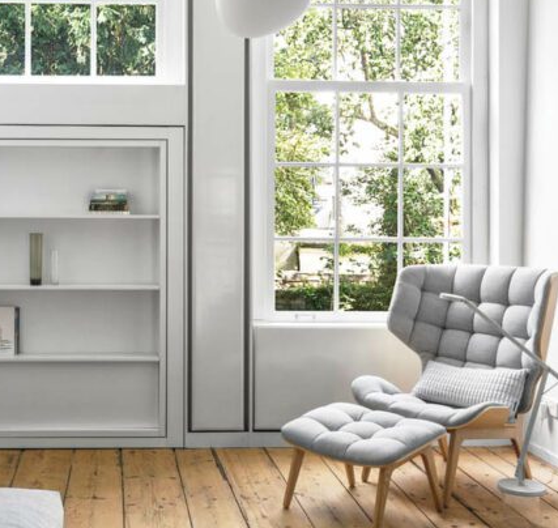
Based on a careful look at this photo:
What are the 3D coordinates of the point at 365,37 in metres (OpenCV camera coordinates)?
(0.46, -1.21, 5.55)

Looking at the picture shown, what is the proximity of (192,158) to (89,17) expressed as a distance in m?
0.95

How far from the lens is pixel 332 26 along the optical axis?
553cm

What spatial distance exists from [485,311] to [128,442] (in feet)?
6.29

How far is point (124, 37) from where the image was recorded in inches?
215

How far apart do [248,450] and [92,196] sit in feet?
4.99

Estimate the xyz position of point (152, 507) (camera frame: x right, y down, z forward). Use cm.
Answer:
(-52, 99, 431)

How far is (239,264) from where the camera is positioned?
5.37 m

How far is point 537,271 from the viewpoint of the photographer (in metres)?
4.73

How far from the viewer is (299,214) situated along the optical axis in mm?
5534

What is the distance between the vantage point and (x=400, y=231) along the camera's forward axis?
5.55 metres

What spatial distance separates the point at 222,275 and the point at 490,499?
174 cm

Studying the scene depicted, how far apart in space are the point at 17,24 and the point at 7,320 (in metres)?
1.55

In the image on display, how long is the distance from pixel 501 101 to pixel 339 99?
0.83 metres

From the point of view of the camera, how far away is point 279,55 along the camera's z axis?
5501mm

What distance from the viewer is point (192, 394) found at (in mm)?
5391

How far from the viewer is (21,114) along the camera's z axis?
5.25m

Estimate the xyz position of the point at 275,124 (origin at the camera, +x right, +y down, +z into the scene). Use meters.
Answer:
(-0.02, -0.74, 5.51)
